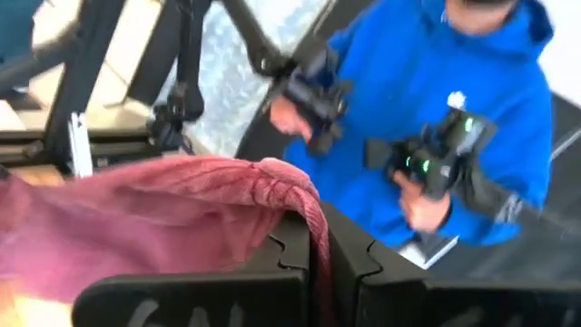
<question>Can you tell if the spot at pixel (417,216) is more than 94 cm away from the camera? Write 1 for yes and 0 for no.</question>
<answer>0</answer>
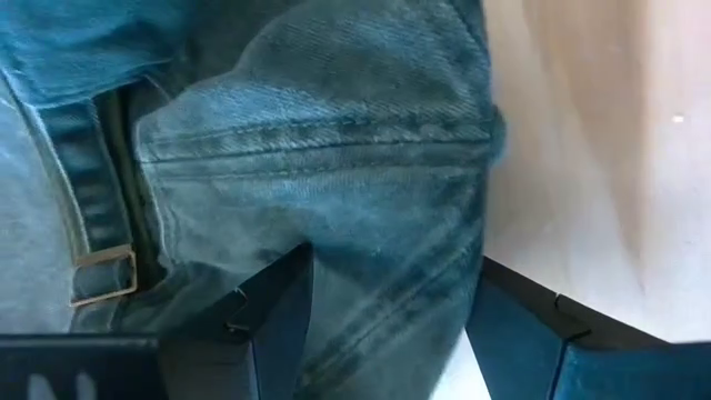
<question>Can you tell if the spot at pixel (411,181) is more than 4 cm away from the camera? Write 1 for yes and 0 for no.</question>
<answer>1</answer>
